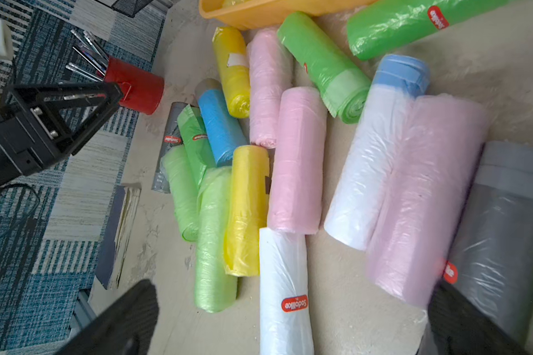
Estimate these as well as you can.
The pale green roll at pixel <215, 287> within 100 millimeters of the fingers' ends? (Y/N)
N
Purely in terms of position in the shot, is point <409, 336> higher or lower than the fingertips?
Point <409, 336> is lower in the shot.
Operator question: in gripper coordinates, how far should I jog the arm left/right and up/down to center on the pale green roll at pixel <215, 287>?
Move the gripper 86 millimeters left and 186 millimeters down.
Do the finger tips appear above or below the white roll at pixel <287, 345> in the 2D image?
The finger tips appear above the white roll at pixel <287, 345> in the 2D image.
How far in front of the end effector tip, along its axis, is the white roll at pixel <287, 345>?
Something like 75 millimeters.
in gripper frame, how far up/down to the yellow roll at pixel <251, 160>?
For the arm to point straight at the yellow roll at pixel <251, 160>, its up/down shift in the end effector's frame is 78 millimeters down.
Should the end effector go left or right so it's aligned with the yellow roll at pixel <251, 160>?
Left for the yellow roll at pixel <251, 160>.
